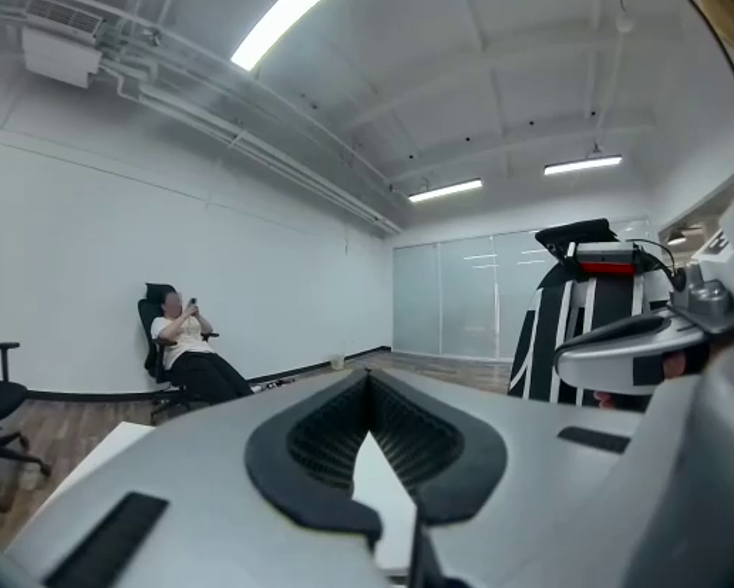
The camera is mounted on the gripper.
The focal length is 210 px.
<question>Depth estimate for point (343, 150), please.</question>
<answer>Its depth is about 3.10 metres.</answer>
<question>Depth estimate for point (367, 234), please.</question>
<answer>Its depth is about 4.49 metres.</answer>
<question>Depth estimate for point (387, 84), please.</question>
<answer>Its depth is about 2.02 metres.</answer>
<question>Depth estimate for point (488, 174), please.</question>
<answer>Its depth is about 3.64 metres.</answer>
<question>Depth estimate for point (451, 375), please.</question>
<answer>Its depth is about 3.18 metres.</answer>
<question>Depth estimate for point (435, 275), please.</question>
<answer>Its depth is about 4.40 metres.</answer>
